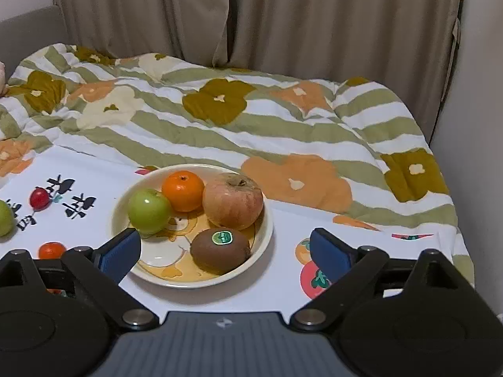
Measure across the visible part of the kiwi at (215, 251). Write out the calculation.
True size ≈ 6.3 cm
Opposite edges: (194, 262), (245, 236)
Apparent size = √((245 − 194)² + (262 − 236)²) = 57 px
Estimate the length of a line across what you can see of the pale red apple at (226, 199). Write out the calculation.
True size ≈ 7.1 cm
Opposite edges: (203, 194), (262, 207)
Apparent size = √((262 − 203)² + (207 − 194)²) = 60 px
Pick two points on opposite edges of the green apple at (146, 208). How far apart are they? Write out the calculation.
True size ≈ 5.6 cm
Opposite edges: (132, 194), (164, 227)
Apparent size = √((164 − 132)² + (227 − 194)²) = 46 px
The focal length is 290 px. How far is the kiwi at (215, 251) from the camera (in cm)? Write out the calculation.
Depth = focal length × true size ÷ apparent size = 290 × 6.3 ÷ 57 = 32.1 cm
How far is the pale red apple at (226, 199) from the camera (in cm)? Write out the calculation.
Depth = focal length × true size ÷ apparent size = 290 × 7.1 ÷ 60 = 34.3 cm
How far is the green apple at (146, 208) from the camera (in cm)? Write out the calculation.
Depth = focal length × true size ÷ apparent size = 290 × 5.6 ÷ 46 = 35.3 cm
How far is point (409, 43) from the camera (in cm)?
103.6
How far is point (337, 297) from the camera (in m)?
0.064
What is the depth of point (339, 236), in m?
0.360
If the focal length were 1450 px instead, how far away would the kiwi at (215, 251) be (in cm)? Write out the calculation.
Depth = focal length × true size ÷ apparent size = 1450 × 6.3 ÷ 57 = 160.3 cm
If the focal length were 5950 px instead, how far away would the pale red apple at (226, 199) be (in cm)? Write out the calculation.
Depth = focal length × true size ÷ apparent size = 5950 × 7.1 ÷ 60 = 704.1 cm
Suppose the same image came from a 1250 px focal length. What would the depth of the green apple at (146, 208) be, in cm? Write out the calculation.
Depth = focal length × true size ÷ apparent size = 1250 × 5.6 ÷ 46 = 152.2 cm
